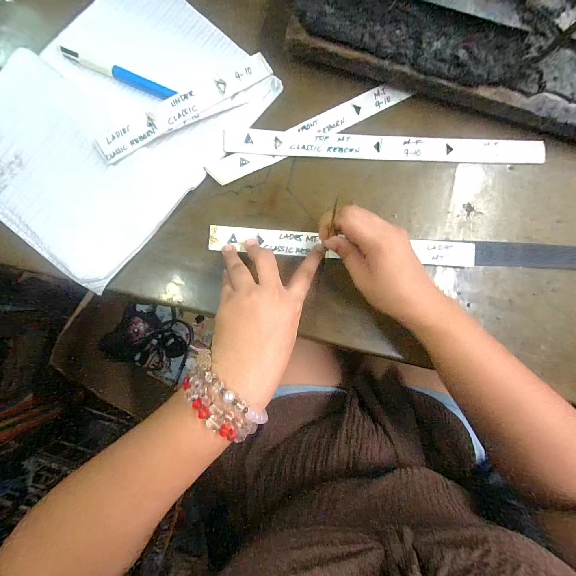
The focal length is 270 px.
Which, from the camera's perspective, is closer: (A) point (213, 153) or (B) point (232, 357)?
(B) point (232, 357)

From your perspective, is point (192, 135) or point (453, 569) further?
point (192, 135)

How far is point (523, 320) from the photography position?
0.296 m

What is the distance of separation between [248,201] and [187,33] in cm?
18.5

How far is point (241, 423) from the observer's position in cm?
18.6

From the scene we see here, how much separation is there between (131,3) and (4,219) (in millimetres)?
258

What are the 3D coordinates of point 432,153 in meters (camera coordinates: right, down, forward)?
(0.158, -0.147, 0.295)

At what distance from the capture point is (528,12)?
23.6cm

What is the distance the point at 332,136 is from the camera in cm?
29.0

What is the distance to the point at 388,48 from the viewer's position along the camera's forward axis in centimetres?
25.8

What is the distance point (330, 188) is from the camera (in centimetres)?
28.8

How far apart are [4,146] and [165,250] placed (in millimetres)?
186

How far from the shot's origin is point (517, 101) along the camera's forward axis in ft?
0.888

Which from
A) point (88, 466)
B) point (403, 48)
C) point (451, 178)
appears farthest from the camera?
point (451, 178)

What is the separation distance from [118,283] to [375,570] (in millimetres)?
304

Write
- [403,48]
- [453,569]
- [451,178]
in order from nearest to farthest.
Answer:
[453,569], [403,48], [451,178]

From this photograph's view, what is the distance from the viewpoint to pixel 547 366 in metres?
0.294

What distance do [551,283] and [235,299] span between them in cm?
34.4

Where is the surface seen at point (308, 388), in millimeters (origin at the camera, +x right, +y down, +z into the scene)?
(27, 135, 365)

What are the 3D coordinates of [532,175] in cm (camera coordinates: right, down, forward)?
(27.4, -12.6, 30.3)

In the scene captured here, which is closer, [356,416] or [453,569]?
[453,569]

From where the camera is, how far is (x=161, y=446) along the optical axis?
0.189 meters

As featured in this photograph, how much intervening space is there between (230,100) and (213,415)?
0.973ft
